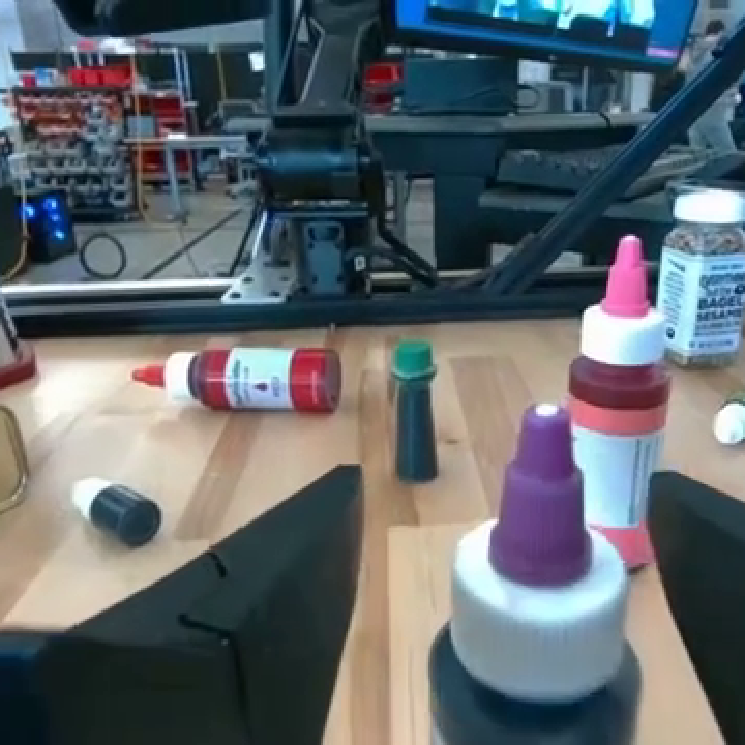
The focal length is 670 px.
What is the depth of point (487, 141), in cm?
78.3
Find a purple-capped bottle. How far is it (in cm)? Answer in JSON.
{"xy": [530, 665], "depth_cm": 9.3}
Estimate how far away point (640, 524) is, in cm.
23.9
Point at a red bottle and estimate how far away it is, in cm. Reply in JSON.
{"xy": [617, 371], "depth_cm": 22.0}
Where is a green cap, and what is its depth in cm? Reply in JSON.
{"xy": [414, 365], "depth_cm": 29.2}
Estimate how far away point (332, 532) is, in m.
0.086
